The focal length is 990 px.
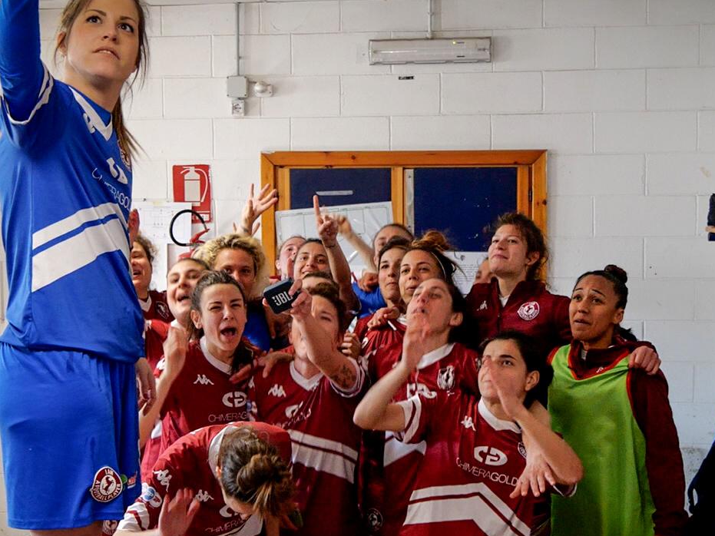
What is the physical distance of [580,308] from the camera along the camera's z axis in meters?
3.06

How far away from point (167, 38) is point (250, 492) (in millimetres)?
3226

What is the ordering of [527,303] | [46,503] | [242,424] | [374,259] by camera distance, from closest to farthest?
[46,503] → [242,424] → [527,303] → [374,259]

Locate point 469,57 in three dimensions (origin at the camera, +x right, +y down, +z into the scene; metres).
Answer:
(0.55, -1.03, 4.85)

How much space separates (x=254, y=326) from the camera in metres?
3.35

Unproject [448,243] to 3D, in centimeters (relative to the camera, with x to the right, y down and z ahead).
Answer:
(46, -12, 498)

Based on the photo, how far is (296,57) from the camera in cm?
500

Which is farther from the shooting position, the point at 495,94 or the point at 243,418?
the point at 495,94

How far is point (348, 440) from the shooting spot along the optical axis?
2881 millimetres

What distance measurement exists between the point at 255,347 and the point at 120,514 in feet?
4.78

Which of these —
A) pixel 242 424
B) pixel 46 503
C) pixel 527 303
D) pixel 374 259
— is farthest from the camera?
pixel 374 259

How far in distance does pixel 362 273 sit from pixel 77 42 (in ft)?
9.47

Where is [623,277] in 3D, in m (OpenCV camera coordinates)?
(0.91, 0.03, 3.38)

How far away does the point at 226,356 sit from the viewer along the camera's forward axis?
2.89m

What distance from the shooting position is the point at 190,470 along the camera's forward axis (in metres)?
2.62

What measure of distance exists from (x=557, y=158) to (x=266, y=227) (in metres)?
1.51

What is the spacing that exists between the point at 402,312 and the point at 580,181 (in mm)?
1798

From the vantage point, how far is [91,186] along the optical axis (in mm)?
1794

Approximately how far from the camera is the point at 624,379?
2.95m

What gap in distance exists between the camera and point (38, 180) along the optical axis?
174 cm

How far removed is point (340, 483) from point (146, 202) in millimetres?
2654

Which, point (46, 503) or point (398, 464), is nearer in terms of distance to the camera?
point (46, 503)

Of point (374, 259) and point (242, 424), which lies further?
point (374, 259)
